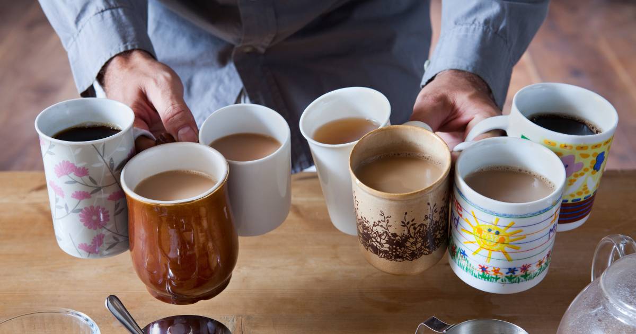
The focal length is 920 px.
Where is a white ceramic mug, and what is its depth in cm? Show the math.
Position in the image: (87, 175)
Opposite edges: (83, 99), (92, 257)
Span in pixels = √((92 − 83)² + (257 − 99)²) = 158 px
Real span ≈ 12.4 cm
Distance from the camera = focal length × real span / span in pixels = 920 × 12.4 / 158 = 72.2 cm
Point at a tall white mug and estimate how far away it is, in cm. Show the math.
Position in the image: (341, 152)
Opposite edges: (336, 227), (349, 87)
Span in pixels = √((349 − 336)² + (227 − 87)²) = 141 px
Real span ≈ 11.8 cm
Distance from the camera = focal length × real span / span in pixels = 920 × 11.8 / 141 = 77.0 cm
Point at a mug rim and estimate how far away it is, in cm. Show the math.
Position in the image: (177, 201)
Opposite edges: (121, 182), (229, 169)
Span in pixels = √((229 − 121)² + (182 − 169)²) = 109 px
Real span ≈ 8.1 cm
Distance from the camera = focal length × real span / span in pixels = 920 × 8.1 / 109 = 68.4 cm
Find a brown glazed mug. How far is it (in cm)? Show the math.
Position in the image: (181, 226)
Opposite edges: (171, 143), (190, 302)
Span in pixels = √((190 − 171)² + (302 − 143)²) = 160 px
Real span ≈ 12.2 cm
Distance from the camera = focal length × real span / span in pixels = 920 × 12.2 / 160 = 70.2 cm
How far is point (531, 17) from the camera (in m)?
0.943
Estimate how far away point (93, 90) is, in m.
0.946
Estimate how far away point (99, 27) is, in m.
0.910
